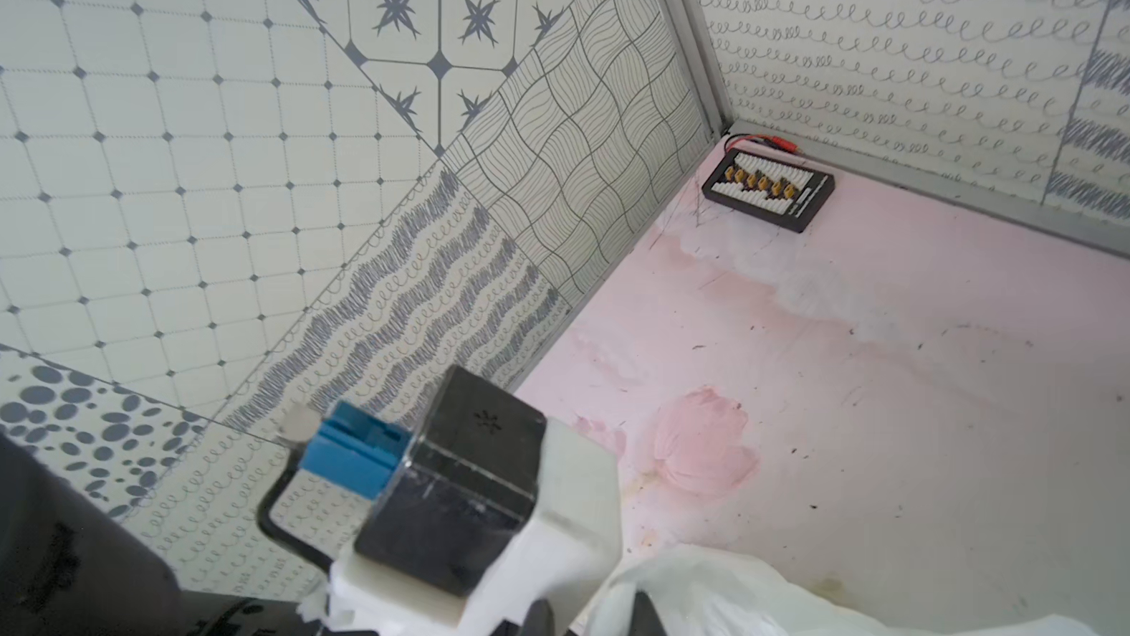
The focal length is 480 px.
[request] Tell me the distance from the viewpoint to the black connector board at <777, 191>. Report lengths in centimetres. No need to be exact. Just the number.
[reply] 57
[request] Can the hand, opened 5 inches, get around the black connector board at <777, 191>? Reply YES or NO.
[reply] YES.
